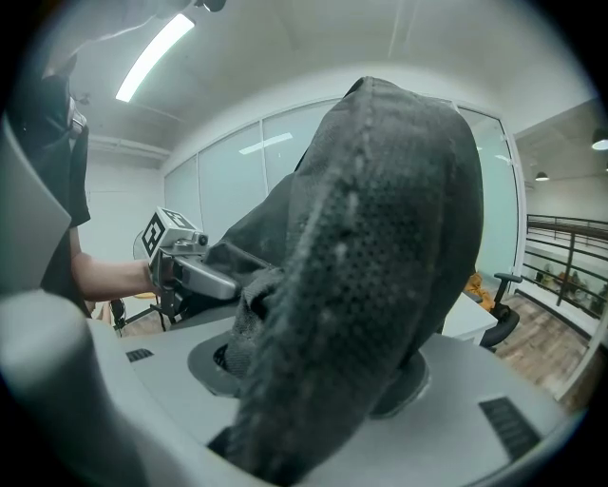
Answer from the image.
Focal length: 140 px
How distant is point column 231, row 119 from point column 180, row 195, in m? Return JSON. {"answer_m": 1.328}
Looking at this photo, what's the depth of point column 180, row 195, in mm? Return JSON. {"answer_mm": 1725}
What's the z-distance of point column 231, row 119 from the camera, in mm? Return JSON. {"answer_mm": 1321}
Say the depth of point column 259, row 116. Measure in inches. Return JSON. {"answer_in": 48.8}
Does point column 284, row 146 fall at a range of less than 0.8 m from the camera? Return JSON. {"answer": false}
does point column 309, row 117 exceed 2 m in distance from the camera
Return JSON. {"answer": false}
